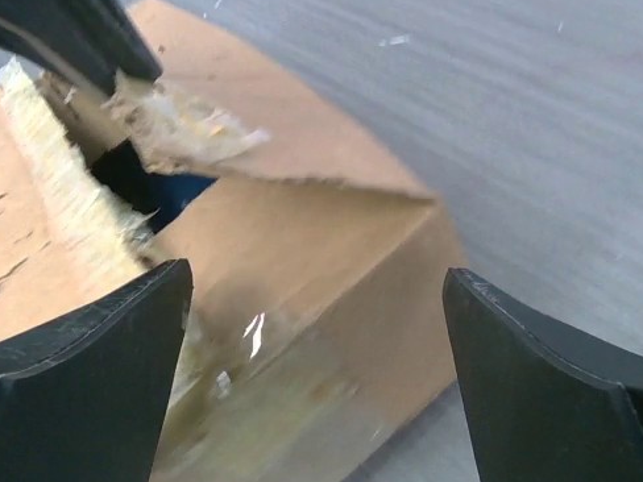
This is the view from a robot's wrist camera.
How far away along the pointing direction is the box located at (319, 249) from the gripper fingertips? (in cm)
About 0.9 cm.

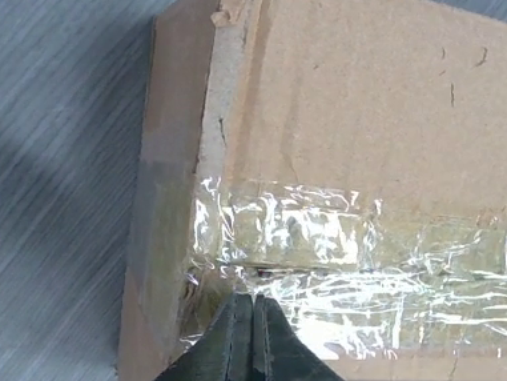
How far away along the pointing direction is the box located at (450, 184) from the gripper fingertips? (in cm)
About 4.2 cm.

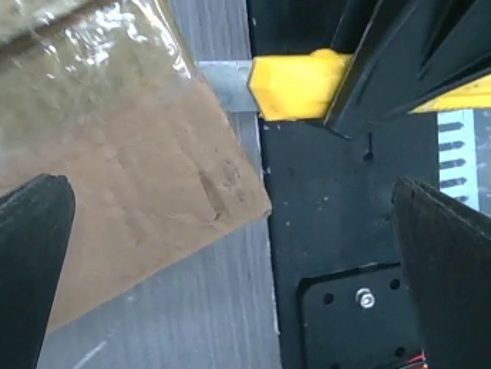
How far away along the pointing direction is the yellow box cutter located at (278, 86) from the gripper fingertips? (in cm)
About 4.9 cm.

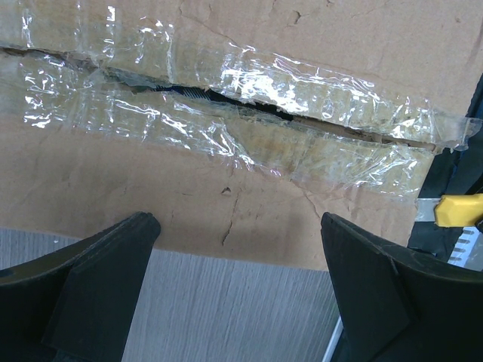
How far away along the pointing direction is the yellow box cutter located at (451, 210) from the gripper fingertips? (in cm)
About 1.9 cm.

